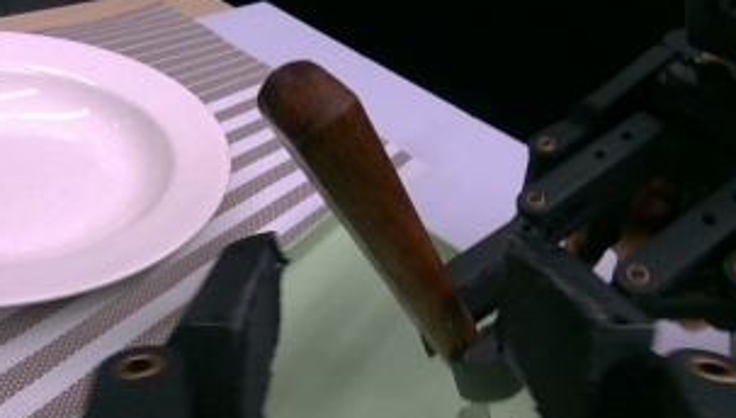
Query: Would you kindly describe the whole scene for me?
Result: A pale round plate sits on a striped placemat at the left, with a light green item near the middle of the table. A brown wooden handle slants up in the centre, between dark gripper fingers. More dark mechanical linkages are visible on the right, and the background is black.
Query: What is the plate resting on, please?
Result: A striped placemat on a table
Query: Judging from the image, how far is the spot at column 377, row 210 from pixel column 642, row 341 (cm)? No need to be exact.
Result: 5 cm
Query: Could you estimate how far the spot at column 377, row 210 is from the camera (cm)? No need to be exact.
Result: 10 cm
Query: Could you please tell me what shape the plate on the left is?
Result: Round, with a wide rim
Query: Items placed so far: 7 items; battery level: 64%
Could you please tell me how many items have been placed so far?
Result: So far, 7 items have been placed.
